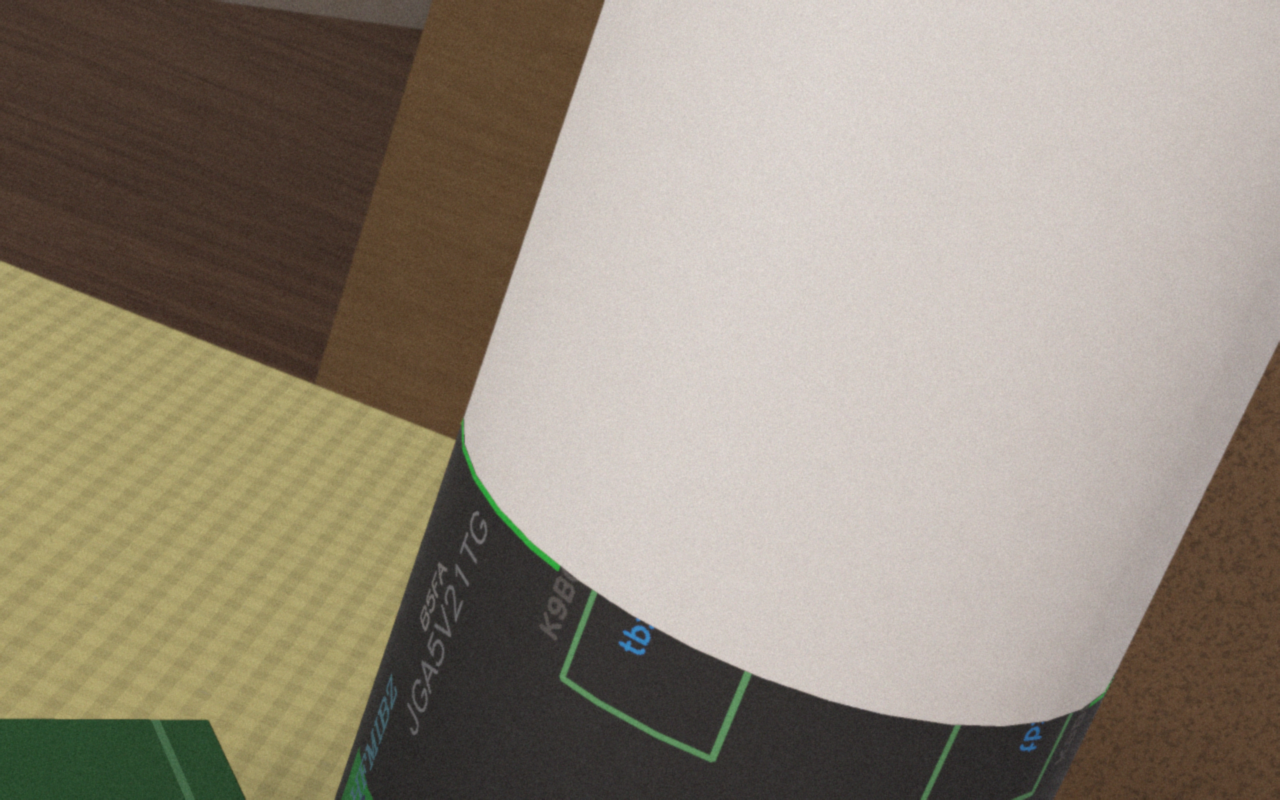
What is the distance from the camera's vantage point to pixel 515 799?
24.2cm

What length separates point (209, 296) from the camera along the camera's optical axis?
2573 mm

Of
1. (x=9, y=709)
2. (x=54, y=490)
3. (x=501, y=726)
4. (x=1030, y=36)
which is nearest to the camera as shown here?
(x=1030, y=36)

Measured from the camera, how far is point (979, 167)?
8.04 inches

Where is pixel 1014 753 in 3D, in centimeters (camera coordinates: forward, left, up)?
(23.9, -4.3, -4.0)

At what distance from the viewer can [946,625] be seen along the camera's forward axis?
225mm

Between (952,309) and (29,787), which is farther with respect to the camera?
(29,787)

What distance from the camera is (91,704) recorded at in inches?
17.71

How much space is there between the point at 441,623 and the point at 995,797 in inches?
2.69

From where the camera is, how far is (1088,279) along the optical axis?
209 millimetres

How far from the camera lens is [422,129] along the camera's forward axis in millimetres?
1816

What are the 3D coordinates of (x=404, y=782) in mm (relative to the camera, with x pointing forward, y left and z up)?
(256, 29, -47)

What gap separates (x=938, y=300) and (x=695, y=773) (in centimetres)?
6.1

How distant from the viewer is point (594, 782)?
236mm

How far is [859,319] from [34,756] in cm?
14.2

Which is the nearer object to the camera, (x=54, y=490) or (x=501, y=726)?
(x=501, y=726)

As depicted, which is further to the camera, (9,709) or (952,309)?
(9,709)

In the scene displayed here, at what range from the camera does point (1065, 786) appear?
48.01 inches

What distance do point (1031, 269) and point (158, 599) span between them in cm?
33.2

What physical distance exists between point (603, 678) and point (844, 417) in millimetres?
42

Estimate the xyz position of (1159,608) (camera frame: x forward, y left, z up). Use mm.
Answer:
(1174, -291, -117)

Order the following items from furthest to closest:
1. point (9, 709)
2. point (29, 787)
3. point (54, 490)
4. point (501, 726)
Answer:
1. point (54, 490)
2. point (9, 709)
3. point (29, 787)
4. point (501, 726)
